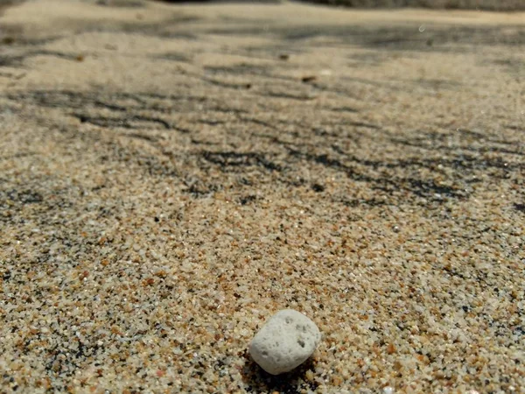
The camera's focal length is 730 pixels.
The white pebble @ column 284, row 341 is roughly 1 cm across.
